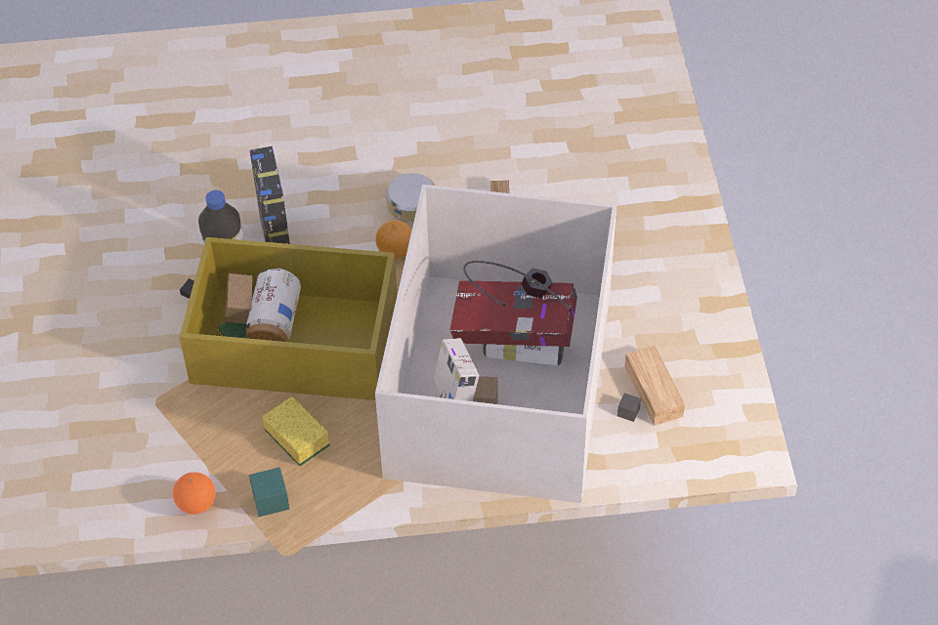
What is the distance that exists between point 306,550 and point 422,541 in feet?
0.736

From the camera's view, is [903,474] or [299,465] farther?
[903,474]

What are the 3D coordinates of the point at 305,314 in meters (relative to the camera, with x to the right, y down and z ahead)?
(-0.263, 0.004, 2.985)

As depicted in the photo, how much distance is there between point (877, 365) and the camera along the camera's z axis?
3.833 m

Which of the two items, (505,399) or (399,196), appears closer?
(505,399)

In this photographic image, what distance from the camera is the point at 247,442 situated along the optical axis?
2837mm

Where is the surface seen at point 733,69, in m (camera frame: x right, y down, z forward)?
(0.621, -0.571, 4.370)

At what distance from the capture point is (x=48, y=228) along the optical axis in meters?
3.110

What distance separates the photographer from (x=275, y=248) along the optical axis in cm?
292.3

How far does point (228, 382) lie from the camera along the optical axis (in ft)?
9.488

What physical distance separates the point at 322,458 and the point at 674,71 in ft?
3.314

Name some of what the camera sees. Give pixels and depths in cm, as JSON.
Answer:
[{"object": "box", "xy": [270, 195], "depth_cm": 292.6}, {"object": "jar", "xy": [274, 306], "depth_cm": 286.6}]

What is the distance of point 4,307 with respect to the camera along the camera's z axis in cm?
300.7

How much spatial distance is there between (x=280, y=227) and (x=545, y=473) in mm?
621

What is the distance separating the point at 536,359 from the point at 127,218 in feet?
2.477

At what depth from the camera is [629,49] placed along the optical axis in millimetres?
3355

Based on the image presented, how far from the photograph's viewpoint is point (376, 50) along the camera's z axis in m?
3.362

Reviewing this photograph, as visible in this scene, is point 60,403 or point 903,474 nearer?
point 60,403
